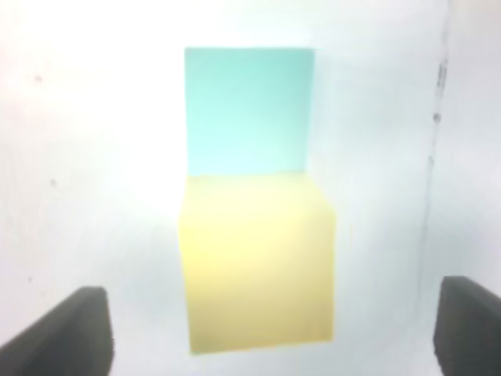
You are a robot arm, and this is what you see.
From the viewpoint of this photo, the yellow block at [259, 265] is 13.0 centimeters away.
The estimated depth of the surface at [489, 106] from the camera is 20.5 centimeters.
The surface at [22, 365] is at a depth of 8.3 centimeters.
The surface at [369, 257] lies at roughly 21.8 centimeters from the camera.
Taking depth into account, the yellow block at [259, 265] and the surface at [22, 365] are 6.4 centimeters apart.
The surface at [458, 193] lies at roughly 21.5 centimeters from the camera.
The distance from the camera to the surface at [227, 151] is 17.6 centimeters.
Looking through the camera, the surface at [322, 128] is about 19.8 centimeters away.
